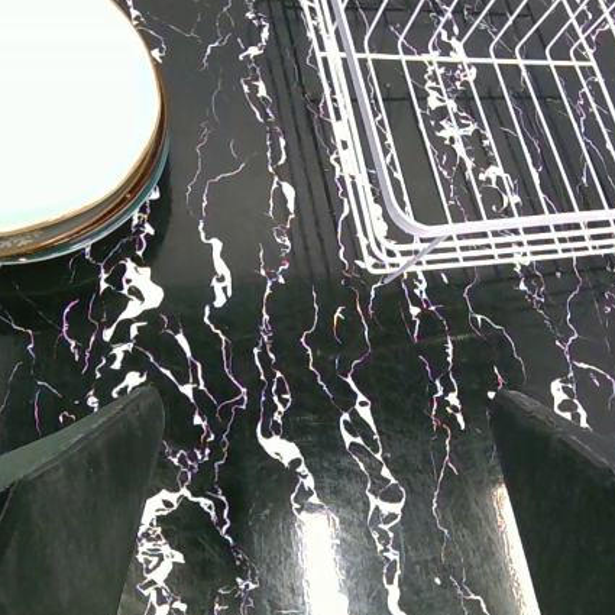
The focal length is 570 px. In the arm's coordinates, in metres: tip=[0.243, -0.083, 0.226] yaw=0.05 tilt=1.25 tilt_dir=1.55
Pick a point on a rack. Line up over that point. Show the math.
Rack: at (507, 113)
Spot straight below the gripper: (250, 487)
Error right in the picture: about 0.208 m
Error up in the picture: about 0.336 m
Picture right, in the arm's axes = (cos(yaw), sin(yaw)) = (cos(0.05), sin(0.05)) = (0.999, 0.050)
Picture up, in the arm's axes = (-sin(yaw), cos(yaw)) = (-0.050, 0.999)
Move = error right * picture right + error up * picture up = 0.208 * (0.999, 0.050) + 0.336 * (-0.050, 0.999) = (0.191, 0.346) m
Target = tip + move = (0.243, -0.083) + (0.191, 0.346) = (0.434, 0.263) m
Distance to move = sqrt(0.191^2 + 0.346^2) = 0.395 m
Lined up before moving (within 0.02 m)? 0.395 >= 0.02, so no
